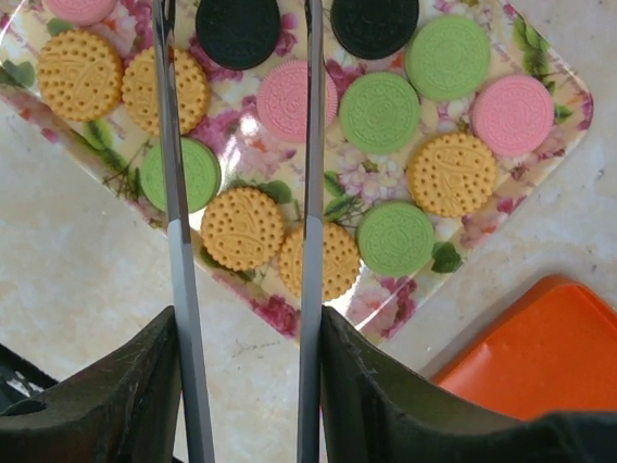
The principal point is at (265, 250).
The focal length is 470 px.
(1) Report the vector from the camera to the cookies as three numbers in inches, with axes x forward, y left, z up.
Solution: (10.1, -2.4, 3.0)
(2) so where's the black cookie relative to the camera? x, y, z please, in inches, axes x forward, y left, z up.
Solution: (9.7, 0.6, 4.7)
